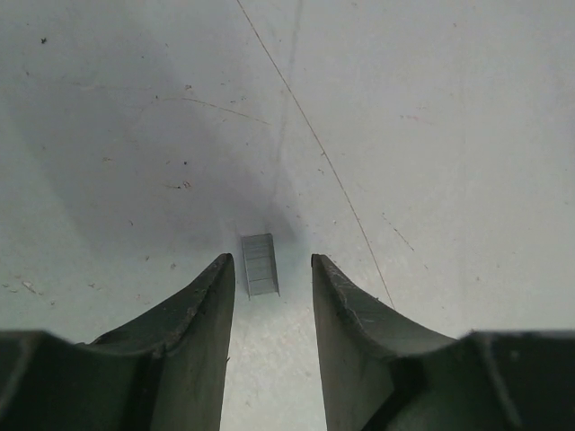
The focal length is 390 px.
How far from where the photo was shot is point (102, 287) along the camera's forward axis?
0.504 feet

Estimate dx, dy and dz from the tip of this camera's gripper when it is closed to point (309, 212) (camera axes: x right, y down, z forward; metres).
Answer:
(0.015, -0.020, 0.012)

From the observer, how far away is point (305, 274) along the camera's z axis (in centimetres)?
16.5

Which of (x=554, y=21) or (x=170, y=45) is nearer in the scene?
(x=170, y=45)

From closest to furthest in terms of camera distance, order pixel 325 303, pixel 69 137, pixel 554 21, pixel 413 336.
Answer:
pixel 413 336 → pixel 325 303 → pixel 69 137 → pixel 554 21

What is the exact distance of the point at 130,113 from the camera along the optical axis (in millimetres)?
145

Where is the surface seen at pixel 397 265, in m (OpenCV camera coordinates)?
(0.048, 0.022, 0.171)

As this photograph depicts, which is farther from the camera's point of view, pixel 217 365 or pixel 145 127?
pixel 145 127

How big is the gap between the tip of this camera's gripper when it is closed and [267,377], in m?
0.058

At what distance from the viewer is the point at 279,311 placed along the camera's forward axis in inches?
6.54

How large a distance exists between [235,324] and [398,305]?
73 millimetres

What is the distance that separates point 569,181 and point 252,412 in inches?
6.96

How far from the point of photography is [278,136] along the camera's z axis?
0.155 meters

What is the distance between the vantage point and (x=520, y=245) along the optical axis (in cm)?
17.8

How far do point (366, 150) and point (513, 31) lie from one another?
0.079 meters

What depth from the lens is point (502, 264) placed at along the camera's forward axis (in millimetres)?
178

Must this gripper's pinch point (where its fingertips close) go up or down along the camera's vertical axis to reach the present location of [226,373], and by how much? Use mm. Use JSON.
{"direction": "down", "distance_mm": 51}

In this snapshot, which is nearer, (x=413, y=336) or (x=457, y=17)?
(x=413, y=336)

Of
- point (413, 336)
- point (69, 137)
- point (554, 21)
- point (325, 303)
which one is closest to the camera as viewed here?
point (413, 336)

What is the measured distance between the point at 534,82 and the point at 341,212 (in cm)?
9.9

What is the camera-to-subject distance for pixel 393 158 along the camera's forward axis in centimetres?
16.3

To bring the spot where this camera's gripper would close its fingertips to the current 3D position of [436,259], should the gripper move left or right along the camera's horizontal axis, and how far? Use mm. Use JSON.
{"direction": "right", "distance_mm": 72}

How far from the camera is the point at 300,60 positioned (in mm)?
151

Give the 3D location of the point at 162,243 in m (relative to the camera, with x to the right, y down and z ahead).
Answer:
(-0.051, 0.011, 0.154)

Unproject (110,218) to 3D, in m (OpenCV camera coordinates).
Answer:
(-0.070, 0.001, 0.150)

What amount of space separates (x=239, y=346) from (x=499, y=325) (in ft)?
0.399

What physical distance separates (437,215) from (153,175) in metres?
0.120
